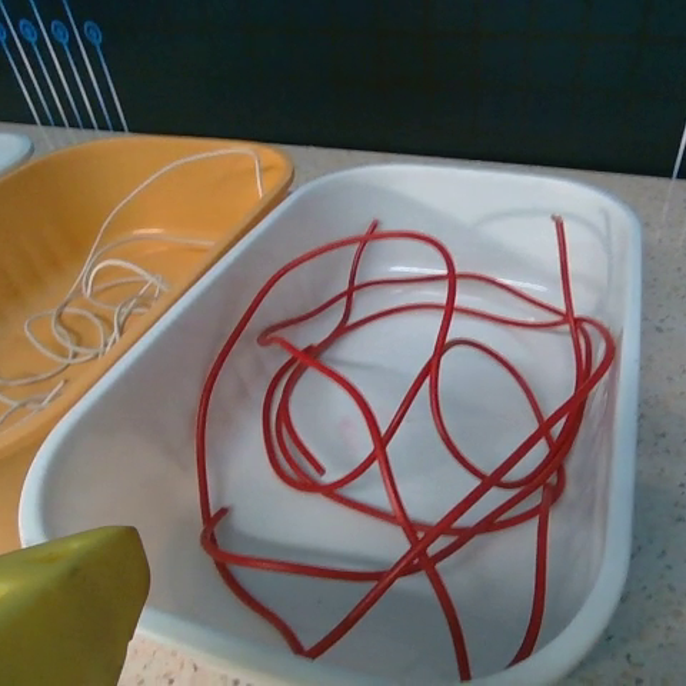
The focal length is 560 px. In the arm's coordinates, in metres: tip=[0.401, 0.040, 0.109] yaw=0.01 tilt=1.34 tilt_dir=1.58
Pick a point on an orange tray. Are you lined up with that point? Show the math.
Orange tray: at (40, 215)
Where the gripper would land, going straight down: below the image
Gap right in the image ≈ -0.219 m
Gap up in the image ≈ 0.247 m
Image right, in the arm's axes = (cos(yaw), sin(yaw)) = (cos(0.01), sin(0.01)) = (1.000, 0.010)
Image up, in the arm's axes = (-sin(yaw), cos(yaw)) = (-0.010, 1.000)
Move = gap right × image right + gap up × image up = -0.219 × (1.000, 0.010) + 0.247 × (-0.010, 1.000) = (-0.221, 0.245) m
Goal = tip + move = (0.401, 0.040) + (-0.221, 0.245) = (0.180, 0.285) m
Distance to move = √((-0.221)² + 0.245²) = 0.330 m
Lined up (within 0.02 m)? 0.330 ≥ 0.02, so no
